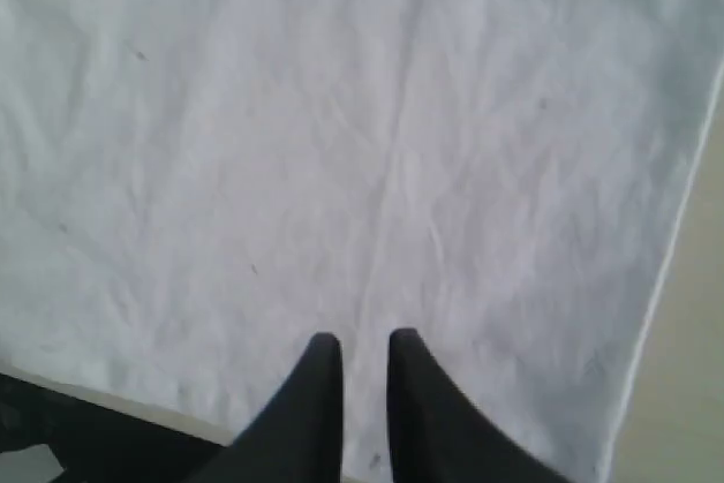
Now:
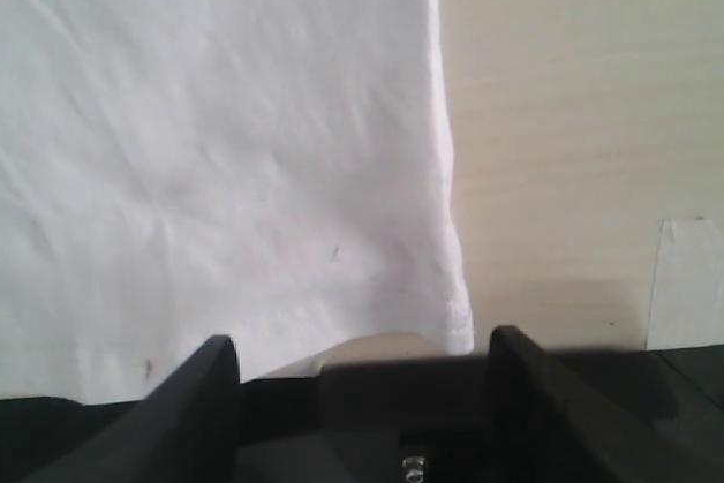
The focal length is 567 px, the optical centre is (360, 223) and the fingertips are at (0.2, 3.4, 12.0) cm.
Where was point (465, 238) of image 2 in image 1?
[614, 459]
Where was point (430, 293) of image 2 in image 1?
[580, 482]
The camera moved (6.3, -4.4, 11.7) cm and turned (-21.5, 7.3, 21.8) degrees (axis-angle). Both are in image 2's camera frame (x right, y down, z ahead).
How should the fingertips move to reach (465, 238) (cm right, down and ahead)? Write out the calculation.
Match in image 1: (614, 459)
Lens distortion: small
With the camera's turn undone = (614, 459) rotated by (21.5, -7.3, -21.8) degrees = (546, 147)
Shift in y = 147 − 238 = -91 px
Pixels from centre = 147 − 223 = -76 px
Depth = (focal length × move down − pixels from centre × move ahead) ÷ shift = (567 × (-4.4) − (-76) × 11.7) ÷ (-91) = (-2494.8 − (-889.2)) ÷ (-91) = -1605.6 ÷ (-91) = 17.6 cm
Right of the camera = (x − centre x) × depth ÷ focal length = (465 − 360) × 17.6 ÷ 567 = 3.3 cm
Down from the camera = (y − centre y) × depth ÷ focal length = (238 − 223) × 17.6 ÷ 567 = 0.5 cm
From the fingertips = (right, down, depth) − fingertips = (3.3, 0.5, 17.6) − (0.2, 3.4, 12.0) = (3.1, -2.9, 5.6) cm
Between the fingers? no
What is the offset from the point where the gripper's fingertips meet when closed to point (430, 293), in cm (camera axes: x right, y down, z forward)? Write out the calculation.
Match in image 1: (580, 482)
Lens distortion: small
With the camera's turn undone = (580, 482) rotated by (21.5, -7.3, -21.8) degrees = (523, 178)
Shift in y = 178 − 293 = -115 px
Pixels from centre = 178 − 223 = -45 px
Depth = (focal length × move down − pixels from centre × move ahead) ÷ shift = (567 × (-4.4) − (-45) × 11.7) ÷ (-115) = (-2494.8 − (-526.5)) ÷ (-115) = -1968.3 ÷ (-115) = 17.1 cm
Right of the camera = (x − centre x) × depth ÷ focal length = (430 − 360) × 17.1 ÷ 567 = 2.1 cm
Down from the camera = (y − centre y) × depth ÷ focal length = (293 − 223) × 17.1 ÷ 567 = 2.1 cm
From the fingertips = (right, down, depth) − fingertips = (2.1, 2.1, 17.1) − (0.2, 3.4, 12.0) = (1.9, -1.3, 5.1) cm
Between the fingers? no
